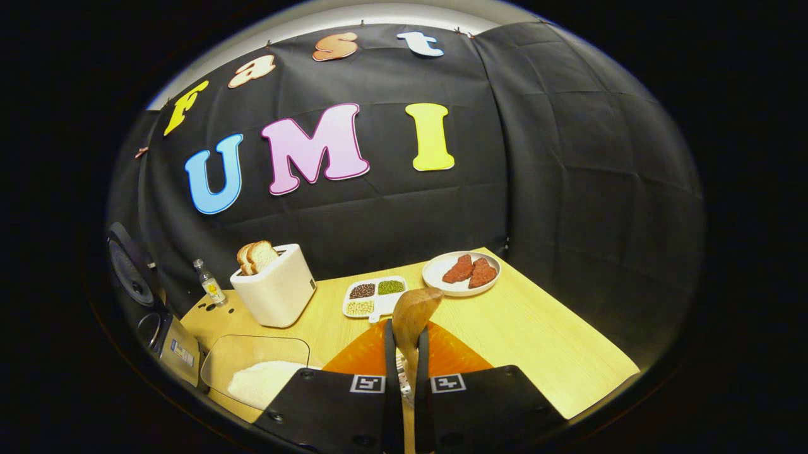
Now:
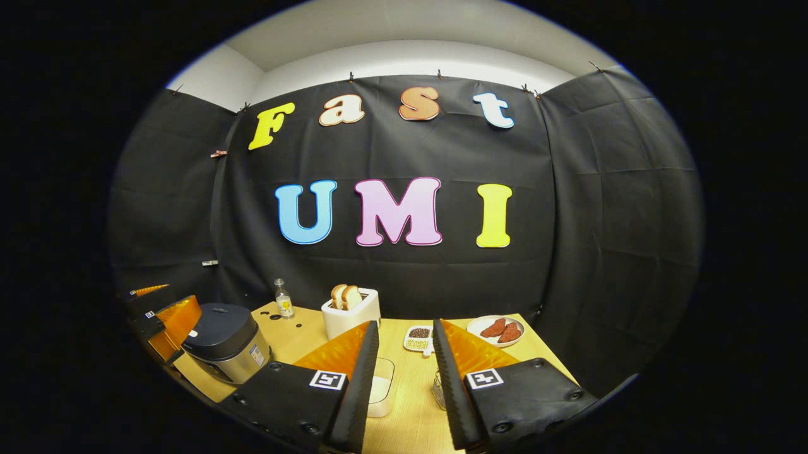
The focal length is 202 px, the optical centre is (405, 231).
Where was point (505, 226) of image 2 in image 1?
[446, 145]
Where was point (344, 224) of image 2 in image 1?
[254, 176]
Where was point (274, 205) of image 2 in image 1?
[185, 180]
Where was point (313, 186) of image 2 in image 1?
[219, 146]
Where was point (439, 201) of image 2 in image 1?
[359, 126]
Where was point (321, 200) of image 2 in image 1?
[228, 157]
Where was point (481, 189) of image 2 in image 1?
[410, 109]
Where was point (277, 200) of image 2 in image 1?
[187, 173]
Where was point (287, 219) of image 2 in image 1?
[198, 190]
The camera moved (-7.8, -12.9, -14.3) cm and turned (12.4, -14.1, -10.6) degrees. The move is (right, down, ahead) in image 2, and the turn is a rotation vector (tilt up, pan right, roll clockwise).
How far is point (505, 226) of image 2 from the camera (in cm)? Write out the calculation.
Same point in image 1: (446, 145)
Lens distortion: too large to triangulate
Depth ≈ 80.1 cm
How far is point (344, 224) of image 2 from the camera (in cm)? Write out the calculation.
Same point in image 1: (254, 176)
Lens distortion: too large to triangulate
Depth ≈ 81.7 cm
